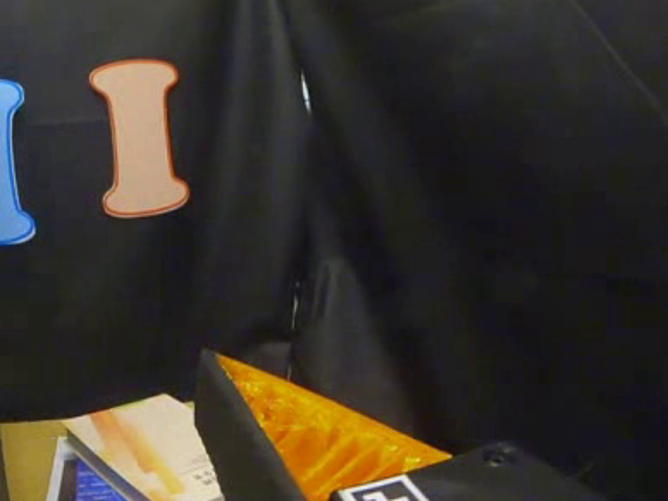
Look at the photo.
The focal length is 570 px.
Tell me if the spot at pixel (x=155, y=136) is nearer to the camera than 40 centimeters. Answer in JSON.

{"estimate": false}

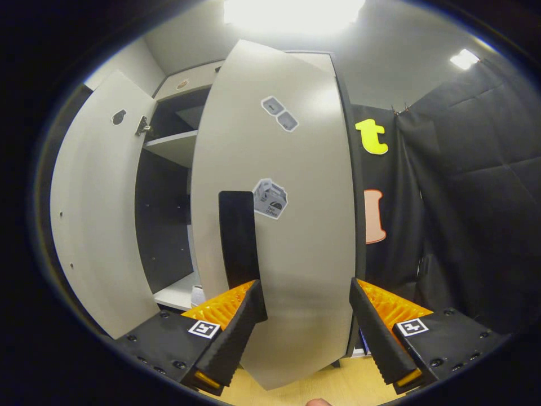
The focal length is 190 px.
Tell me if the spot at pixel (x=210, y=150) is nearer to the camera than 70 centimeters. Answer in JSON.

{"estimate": true}

